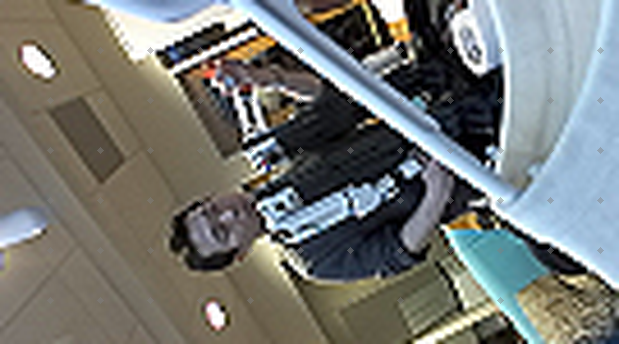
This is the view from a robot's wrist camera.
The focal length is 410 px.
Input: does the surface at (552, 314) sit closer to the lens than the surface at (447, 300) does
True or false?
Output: true
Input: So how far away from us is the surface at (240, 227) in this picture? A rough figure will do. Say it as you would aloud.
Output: three feet
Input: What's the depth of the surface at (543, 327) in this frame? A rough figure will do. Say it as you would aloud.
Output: five feet
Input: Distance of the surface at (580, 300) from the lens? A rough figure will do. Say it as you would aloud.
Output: five feet
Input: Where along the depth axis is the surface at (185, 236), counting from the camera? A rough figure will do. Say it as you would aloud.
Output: four feet
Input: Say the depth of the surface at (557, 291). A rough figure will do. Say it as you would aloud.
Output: five feet
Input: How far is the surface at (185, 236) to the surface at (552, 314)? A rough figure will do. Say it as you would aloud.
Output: four feet
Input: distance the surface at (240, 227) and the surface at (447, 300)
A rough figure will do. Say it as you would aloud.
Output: twelve feet
